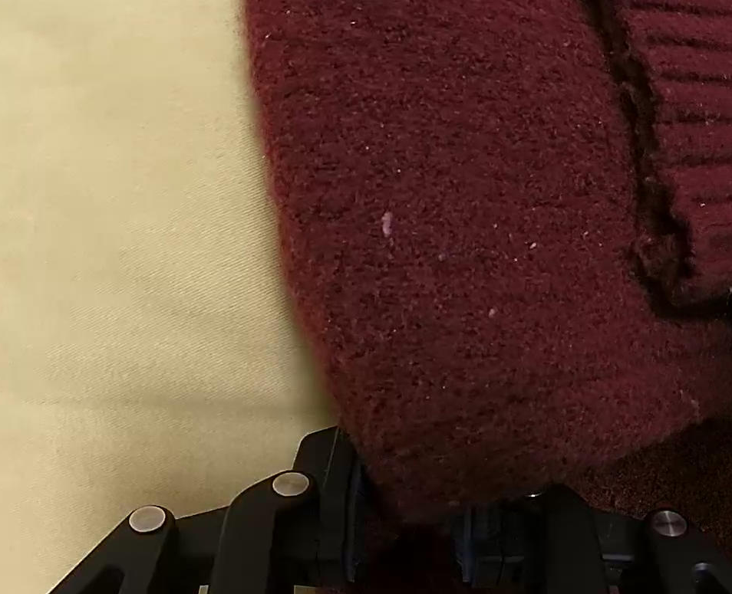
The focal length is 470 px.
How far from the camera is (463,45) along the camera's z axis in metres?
0.094

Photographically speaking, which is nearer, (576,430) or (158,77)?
(576,430)

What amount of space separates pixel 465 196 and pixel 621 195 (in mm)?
38

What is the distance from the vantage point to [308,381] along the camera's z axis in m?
0.099

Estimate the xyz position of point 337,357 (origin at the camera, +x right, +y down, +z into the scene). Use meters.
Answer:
(-0.005, 0.011, 0.088)

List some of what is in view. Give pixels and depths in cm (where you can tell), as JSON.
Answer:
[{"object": "sleeve", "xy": [731, 77], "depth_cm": 8.6}, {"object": "yellow printed cloth", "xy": [17, 177]}, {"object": "dark red knitted sweater", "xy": [478, 154], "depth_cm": 9.3}]

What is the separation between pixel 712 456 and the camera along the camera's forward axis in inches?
3.59

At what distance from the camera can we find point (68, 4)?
0.107 meters

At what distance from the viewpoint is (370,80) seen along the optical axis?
0.310 feet

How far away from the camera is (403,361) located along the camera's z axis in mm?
86

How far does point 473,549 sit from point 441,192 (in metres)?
0.068

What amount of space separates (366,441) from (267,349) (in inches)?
1.19

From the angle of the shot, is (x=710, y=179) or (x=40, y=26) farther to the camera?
(x=40, y=26)

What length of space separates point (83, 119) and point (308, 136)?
6.7cm

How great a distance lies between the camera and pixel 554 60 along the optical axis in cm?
9.5

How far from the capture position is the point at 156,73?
10.5 centimetres

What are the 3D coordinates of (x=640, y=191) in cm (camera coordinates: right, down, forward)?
(6.3, -2.4, 9.3)
